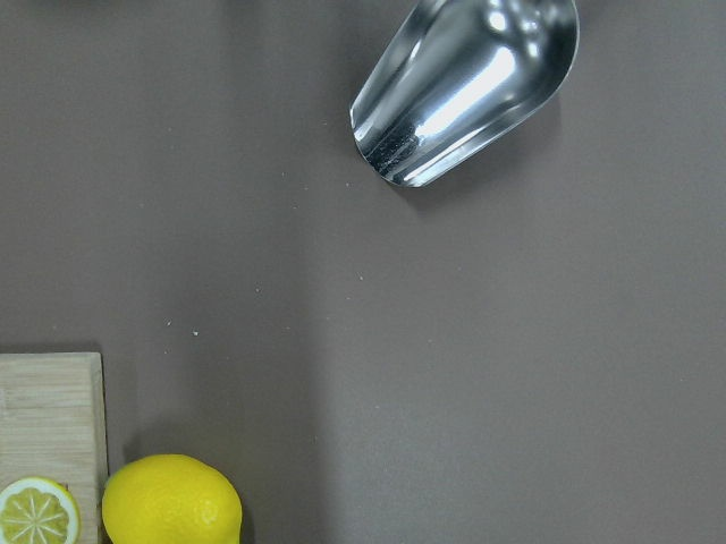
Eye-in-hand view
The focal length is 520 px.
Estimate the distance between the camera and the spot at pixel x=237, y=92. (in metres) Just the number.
0.354
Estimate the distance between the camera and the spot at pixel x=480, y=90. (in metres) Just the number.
0.319
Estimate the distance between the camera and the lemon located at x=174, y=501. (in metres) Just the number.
0.304
